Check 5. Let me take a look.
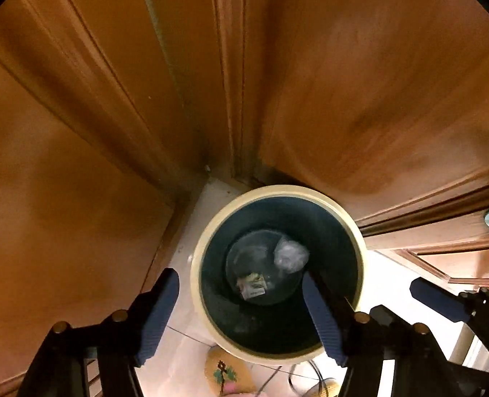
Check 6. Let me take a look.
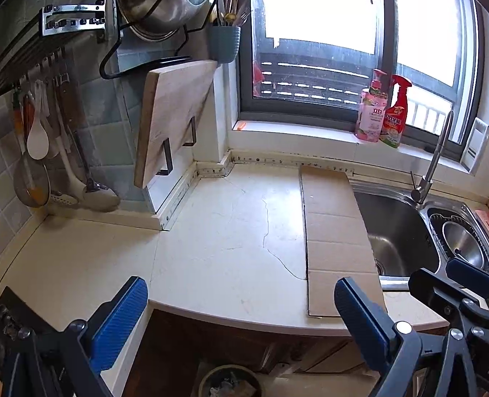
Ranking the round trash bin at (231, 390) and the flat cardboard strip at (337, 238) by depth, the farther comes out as the round trash bin.
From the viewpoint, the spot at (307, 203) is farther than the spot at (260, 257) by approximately 5.0 inches.
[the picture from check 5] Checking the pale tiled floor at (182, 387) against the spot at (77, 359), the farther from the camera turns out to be the pale tiled floor at (182, 387).
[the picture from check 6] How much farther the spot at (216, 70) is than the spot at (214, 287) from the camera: 6.0 inches.
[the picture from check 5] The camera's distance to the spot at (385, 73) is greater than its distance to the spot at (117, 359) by 1.8 inches.
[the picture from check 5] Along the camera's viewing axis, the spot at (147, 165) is 9.1 inches out.
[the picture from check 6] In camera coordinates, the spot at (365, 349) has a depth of 2.6 inches.
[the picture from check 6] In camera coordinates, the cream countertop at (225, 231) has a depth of 20.0 inches.
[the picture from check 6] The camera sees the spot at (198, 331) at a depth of 19.3 inches.
